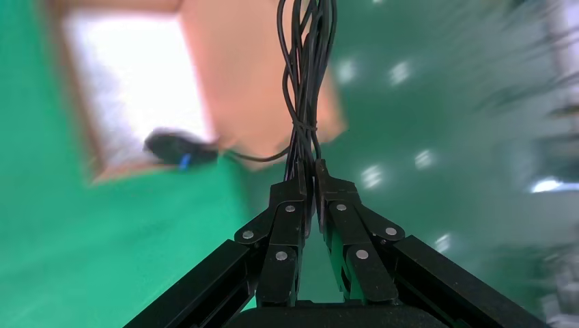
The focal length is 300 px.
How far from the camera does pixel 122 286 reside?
0.377 m

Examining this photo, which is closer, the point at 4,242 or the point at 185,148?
the point at 4,242

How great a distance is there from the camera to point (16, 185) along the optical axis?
13.00 inches

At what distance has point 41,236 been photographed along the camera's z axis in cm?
33.7

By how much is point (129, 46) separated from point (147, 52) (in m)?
0.024

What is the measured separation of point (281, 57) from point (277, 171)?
20.3 centimetres

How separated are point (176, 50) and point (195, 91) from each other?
2.77 inches

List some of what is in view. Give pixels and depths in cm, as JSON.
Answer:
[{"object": "black mouse", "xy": [174, 146], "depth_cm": 44.6}]

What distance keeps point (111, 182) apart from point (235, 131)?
0.622 feet

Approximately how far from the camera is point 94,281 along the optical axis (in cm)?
36.0

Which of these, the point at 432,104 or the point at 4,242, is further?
the point at 432,104

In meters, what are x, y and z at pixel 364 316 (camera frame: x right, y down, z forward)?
(0.017, 0.034, 0.067)

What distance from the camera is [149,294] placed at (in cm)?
39.4

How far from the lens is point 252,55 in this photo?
19.24 inches

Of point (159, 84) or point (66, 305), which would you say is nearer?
point (66, 305)

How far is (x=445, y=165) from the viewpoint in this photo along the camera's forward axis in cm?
100.9

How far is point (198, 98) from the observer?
479mm

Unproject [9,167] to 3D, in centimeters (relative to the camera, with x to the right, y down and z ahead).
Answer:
(-31.4, 0.0, 32.9)
